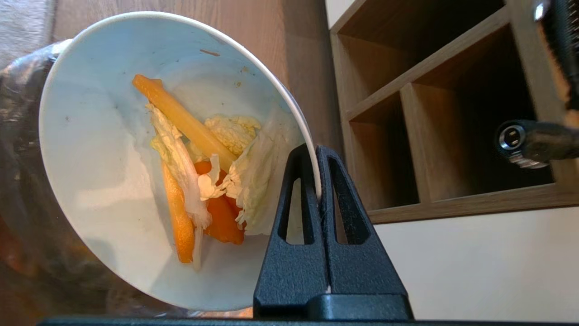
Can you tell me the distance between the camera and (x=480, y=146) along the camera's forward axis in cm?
43.3

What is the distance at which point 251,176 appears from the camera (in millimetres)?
146

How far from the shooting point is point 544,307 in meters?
0.254

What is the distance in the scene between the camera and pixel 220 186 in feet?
0.483

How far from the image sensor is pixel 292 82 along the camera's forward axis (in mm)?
686

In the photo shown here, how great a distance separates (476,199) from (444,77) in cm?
17.8

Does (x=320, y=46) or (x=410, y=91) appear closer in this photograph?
(x=410, y=91)

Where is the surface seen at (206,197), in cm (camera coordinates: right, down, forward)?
(-4.3, 1.7, 14.7)

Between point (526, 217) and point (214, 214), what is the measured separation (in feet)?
0.936

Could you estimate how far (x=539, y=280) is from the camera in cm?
25.7

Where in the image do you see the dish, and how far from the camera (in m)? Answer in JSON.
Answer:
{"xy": [113, 180], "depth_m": 0.149}

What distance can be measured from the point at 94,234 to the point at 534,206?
338 millimetres

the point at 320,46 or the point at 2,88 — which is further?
the point at 320,46

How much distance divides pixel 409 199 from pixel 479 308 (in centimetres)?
24.1

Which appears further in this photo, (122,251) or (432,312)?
(432,312)

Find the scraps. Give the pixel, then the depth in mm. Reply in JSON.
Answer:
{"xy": [203, 176], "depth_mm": 148}

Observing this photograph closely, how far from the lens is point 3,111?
17.9 cm

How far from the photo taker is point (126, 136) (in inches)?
6.07

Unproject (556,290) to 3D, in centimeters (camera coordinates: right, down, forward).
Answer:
(22.7, 10.8, 24.7)
